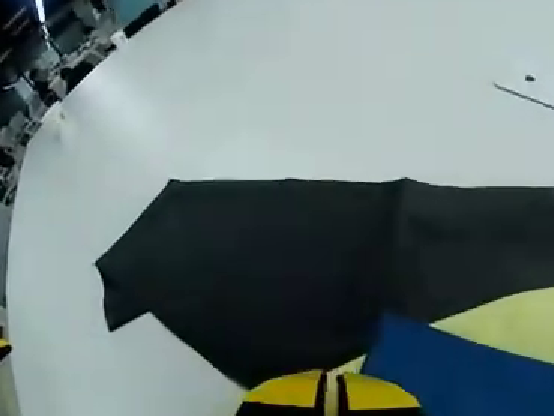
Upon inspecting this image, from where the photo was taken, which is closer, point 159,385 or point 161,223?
point 159,385

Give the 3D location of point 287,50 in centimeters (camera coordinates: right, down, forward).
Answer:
(0.7, -20.1, 36.9)

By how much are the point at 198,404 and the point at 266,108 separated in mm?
256

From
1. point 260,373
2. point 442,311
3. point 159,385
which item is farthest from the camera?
point 159,385

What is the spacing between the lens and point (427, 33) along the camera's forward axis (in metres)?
0.286

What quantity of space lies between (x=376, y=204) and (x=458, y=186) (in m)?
0.052

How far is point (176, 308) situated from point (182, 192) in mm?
107

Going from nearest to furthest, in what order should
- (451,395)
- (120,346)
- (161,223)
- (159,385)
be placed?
(451,395), (159,385), (120,346), (161,223)

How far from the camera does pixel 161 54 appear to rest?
0.650 metres

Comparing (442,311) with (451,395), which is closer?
(451,395)

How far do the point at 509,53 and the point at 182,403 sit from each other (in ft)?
1.306

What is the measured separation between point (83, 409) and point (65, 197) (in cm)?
33.5

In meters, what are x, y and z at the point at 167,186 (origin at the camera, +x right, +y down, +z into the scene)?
(-0.104, -0.020, 0.286)

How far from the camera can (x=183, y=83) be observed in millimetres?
444

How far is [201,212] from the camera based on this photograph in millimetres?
242

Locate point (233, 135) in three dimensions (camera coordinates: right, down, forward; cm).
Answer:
(-4.2, -6.8, 29.2)

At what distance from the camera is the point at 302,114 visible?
0.269 m

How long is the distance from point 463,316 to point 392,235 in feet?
0.197

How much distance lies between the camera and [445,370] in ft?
0.361

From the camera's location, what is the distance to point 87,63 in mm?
3620

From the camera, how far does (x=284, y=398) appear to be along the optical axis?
86 millimetres

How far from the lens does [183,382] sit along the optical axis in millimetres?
168

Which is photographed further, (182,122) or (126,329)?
(182,122)
